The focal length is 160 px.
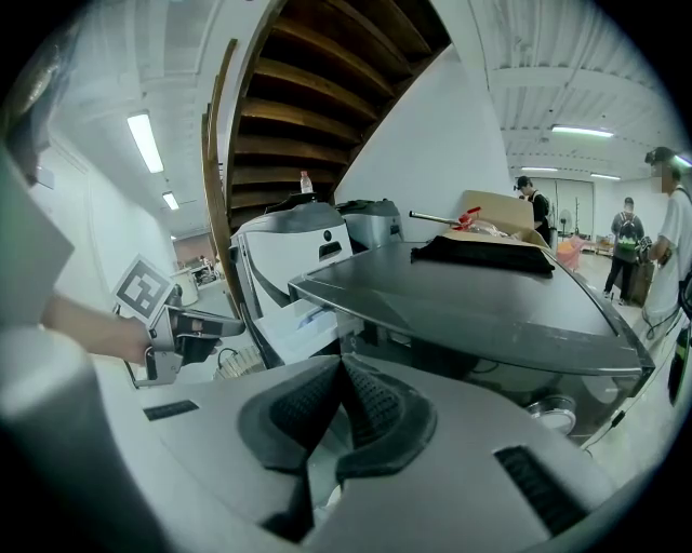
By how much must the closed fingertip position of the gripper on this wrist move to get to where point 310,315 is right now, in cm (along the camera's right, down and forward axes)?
(-6.4, 3.3, 22.0)

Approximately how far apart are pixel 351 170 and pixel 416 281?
1755 millimetres

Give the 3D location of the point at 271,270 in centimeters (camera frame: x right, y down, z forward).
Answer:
(-31.6, -1.6, 66.6)

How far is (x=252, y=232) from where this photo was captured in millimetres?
660

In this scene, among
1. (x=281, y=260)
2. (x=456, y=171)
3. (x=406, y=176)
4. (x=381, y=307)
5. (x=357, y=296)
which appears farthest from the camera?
(x=406, y=176)

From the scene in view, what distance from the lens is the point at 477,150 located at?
2.866ft

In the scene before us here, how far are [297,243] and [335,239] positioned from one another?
0.21 m

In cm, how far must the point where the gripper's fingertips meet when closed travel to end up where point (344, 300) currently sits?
14.3

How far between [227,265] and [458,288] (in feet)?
5.72

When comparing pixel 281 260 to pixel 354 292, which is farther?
pixel 281 260

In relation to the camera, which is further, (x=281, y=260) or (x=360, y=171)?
(x=360, y=171)

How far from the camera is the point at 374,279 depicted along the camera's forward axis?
0.32 m

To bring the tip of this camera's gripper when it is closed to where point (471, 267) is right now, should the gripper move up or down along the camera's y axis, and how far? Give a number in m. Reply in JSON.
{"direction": "up", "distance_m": 0.068}

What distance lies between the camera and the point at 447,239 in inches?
20.11

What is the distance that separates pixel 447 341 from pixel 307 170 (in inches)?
72.51

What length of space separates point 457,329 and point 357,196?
5.928 feet

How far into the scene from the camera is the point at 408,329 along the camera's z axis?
160 mm

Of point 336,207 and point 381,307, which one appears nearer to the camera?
point 381,307

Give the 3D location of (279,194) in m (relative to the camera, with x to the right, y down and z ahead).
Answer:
(-0.693, -0.835, 1.548)

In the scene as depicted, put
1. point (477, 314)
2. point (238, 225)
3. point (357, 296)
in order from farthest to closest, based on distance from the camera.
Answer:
point (238, 225)
point (357, 296)
point (477, 314)

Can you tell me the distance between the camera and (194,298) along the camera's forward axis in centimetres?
351.2

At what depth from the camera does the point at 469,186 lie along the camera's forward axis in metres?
1.03

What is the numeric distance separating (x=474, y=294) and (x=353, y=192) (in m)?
1.79

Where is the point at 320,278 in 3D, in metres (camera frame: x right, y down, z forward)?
(-0.058, 0.009, 0.376)

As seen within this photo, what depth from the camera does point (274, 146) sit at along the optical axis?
1.02 meters

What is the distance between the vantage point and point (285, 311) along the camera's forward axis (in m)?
0.34

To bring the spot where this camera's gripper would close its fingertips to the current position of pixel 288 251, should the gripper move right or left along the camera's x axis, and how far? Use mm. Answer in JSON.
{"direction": "left", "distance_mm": 226}
